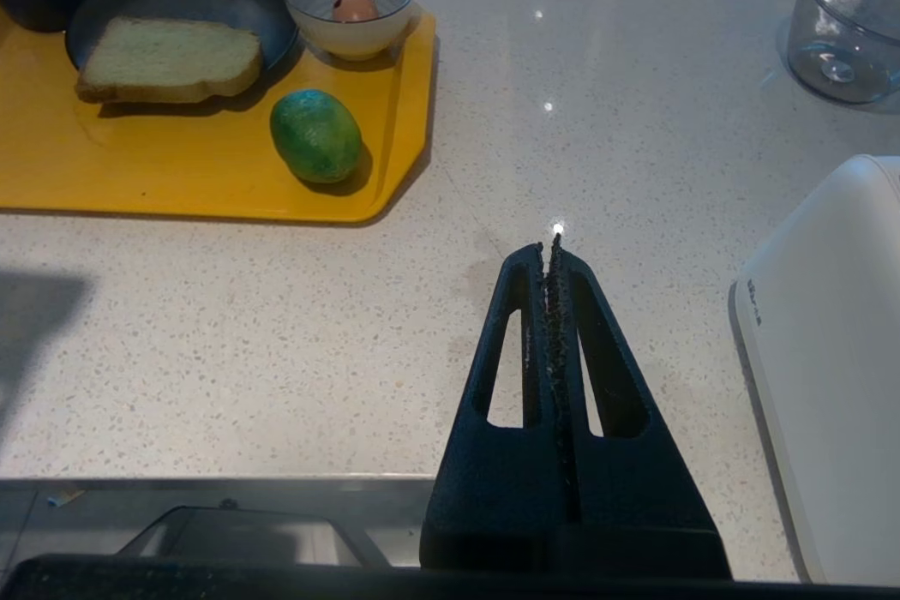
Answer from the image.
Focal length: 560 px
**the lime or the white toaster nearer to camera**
white toaster

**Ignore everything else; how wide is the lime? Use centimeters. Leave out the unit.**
6.0

